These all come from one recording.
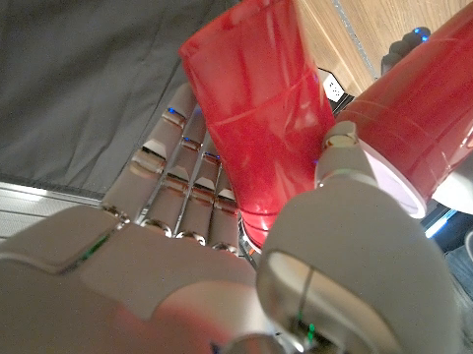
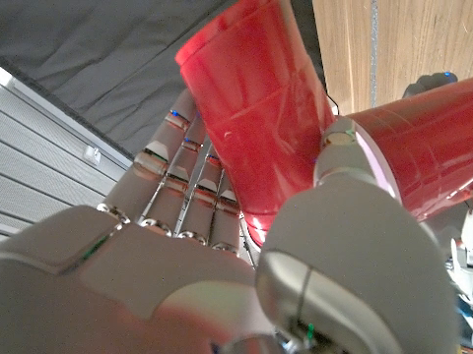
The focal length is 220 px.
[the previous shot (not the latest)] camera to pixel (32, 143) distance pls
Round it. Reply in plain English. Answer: The camera sees pixel (32, 143) at a depth of 58cm.
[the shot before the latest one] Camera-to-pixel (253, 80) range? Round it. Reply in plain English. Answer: The camera sees pixel (253, 80) at a depth of 9cm.
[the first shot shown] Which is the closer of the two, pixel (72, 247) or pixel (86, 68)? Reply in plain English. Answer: When pixel (72, 247) and pixel (86, 68) are compared by distance to the camera, the closer is pixel (72, 247).
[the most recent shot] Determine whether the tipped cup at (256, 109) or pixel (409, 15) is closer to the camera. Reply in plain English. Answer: In the comparison between the tipped cup at (256, 109) and pixel (409, 15), the closer to the camera is the tipped cup at (256, 109).
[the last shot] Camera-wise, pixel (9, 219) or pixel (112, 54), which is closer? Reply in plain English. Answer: Of pixel (9, 219) and pixel (112, 54), the shallower in depth is pixel (112, 54).
